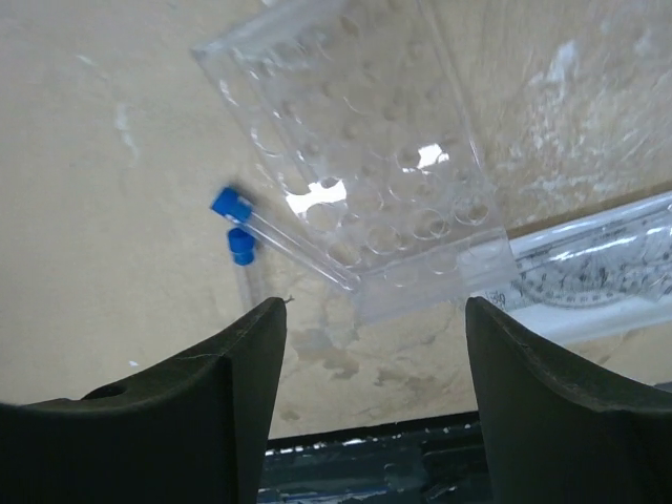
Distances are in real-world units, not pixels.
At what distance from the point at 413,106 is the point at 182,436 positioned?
15.7 cm

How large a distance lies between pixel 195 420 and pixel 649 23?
7.75 inches

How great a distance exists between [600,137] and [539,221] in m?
0.046

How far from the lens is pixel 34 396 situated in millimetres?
341

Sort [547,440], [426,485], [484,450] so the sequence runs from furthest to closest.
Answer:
[426,485], [484,450], [547,440]

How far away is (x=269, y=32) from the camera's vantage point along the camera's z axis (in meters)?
0.182

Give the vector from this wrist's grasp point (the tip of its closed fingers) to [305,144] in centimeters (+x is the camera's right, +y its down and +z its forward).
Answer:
(-2.6, -6.5, 5.7)

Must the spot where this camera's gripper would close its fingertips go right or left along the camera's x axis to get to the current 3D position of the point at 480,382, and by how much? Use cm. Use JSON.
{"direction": "right", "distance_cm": 2.7}

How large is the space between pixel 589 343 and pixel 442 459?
136 millimetres

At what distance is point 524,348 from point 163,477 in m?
0.072

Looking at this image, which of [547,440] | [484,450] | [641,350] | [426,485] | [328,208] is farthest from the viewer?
[426,485]

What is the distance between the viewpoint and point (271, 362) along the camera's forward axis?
5.06 inches

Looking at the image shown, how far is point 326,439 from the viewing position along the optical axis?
328 millimetres

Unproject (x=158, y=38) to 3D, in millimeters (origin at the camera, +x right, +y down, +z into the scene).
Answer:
(-70, -85, 190)

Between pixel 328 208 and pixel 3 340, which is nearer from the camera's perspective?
pixel 328 208

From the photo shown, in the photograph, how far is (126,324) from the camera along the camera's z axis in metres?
0.287

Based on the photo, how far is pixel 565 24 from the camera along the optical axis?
163 millimetres

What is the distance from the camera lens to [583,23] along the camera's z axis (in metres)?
0.162

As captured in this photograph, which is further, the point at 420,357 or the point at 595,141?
the point at 420,357

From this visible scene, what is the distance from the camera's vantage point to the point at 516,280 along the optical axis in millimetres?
227

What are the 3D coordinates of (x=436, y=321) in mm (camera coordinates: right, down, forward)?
(57, 39, 253)

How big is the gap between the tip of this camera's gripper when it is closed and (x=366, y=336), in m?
0.122

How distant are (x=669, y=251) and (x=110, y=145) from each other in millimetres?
269

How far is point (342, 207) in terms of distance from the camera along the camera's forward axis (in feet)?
0.724

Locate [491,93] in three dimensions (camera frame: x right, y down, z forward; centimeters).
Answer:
(6.4, -6.4, 18.1)

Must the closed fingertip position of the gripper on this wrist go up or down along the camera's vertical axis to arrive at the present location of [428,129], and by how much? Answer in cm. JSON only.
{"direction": "up", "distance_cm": 7.0}

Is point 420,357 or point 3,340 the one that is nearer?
point 420,357
